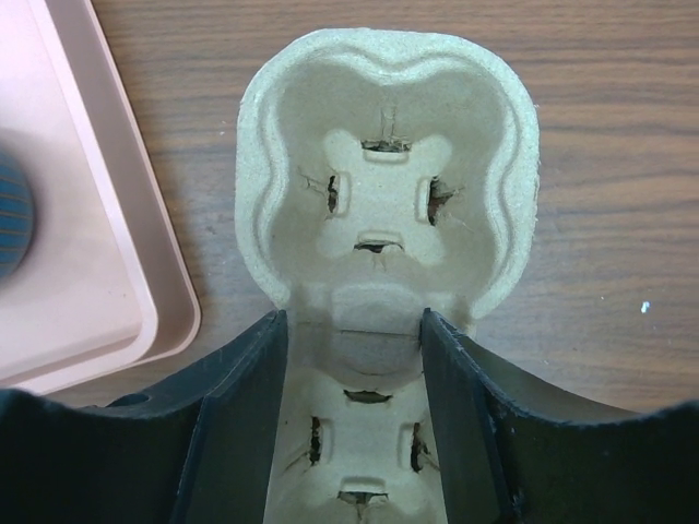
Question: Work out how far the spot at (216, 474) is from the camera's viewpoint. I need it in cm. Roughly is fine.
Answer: around 8 centimetres

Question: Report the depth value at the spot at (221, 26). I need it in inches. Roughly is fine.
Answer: around 9 inches

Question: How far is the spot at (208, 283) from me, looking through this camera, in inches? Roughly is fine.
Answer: around 9 inches

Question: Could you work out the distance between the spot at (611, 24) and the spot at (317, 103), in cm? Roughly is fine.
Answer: around 17 centimetres

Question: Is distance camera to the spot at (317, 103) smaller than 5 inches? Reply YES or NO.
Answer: NO

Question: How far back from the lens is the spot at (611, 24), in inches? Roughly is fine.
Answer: around 9 inches

